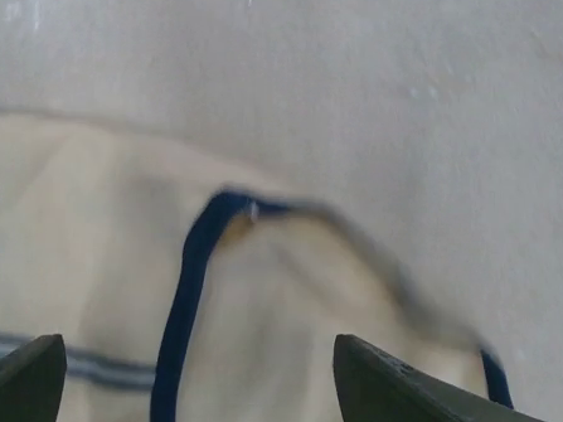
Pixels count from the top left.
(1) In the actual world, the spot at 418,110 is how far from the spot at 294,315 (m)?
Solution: 0.07 metres
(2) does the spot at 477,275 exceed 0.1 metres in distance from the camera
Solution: Yes
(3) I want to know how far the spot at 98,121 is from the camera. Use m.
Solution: 0.16 metres
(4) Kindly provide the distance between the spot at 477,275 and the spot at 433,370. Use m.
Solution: 0.03 metres
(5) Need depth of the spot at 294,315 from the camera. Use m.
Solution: 0.17 metres
